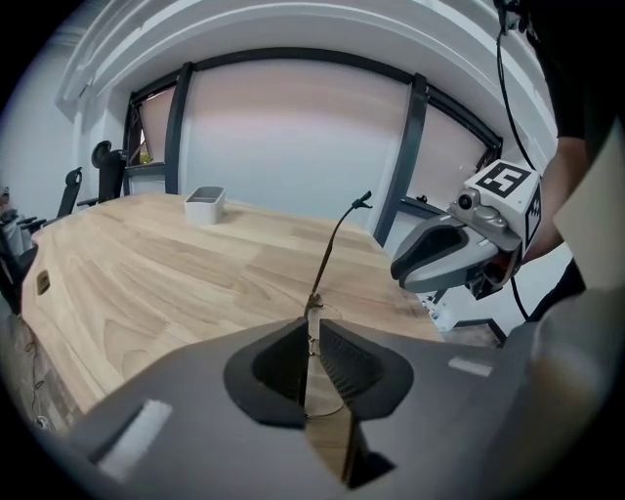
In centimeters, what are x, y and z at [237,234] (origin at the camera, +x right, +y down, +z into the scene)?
(-17.9, -3.0, 33.6)

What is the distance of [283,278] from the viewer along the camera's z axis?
0.762ft

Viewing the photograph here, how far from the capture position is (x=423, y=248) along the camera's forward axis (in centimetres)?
15.5

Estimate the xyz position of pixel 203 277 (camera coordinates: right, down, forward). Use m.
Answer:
(-0.161, 0.046, 0.190)

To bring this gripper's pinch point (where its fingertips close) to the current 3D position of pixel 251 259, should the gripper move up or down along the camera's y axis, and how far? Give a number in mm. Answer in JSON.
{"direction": "up", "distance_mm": 31}

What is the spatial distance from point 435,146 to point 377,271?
45.81 inches

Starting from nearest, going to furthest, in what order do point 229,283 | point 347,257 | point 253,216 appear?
point 229,283, point 347,257, point 253,216

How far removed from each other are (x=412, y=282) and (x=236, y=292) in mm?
211

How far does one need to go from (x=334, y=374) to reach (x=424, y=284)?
0.112 m

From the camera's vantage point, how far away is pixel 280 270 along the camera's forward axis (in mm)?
251

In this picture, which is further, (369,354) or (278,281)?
(278,281)

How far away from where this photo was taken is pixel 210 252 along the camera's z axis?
248 millimetres

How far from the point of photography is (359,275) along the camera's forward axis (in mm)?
285

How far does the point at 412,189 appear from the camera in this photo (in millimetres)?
936

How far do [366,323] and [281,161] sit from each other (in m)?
0.971

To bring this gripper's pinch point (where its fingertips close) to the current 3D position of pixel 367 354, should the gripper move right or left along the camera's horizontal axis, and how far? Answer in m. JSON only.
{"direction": "right", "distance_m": 0.017}

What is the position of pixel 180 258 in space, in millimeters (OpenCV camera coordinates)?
(-233, 20, 211)

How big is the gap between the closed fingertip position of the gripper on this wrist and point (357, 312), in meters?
0.115

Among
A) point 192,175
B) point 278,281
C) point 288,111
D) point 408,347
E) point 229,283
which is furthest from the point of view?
point 192,175

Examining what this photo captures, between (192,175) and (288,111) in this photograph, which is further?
(192,175)

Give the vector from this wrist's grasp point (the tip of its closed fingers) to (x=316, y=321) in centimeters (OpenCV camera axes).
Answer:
(-0.1, 4.0, 6.4)

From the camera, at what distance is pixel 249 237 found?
333 mm

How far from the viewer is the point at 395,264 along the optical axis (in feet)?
0.479

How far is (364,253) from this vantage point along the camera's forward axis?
1.257ft

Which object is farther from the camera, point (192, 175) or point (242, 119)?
point (192, 175)

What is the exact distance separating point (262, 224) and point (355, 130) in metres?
0.820

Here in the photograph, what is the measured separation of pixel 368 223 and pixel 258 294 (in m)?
0.927
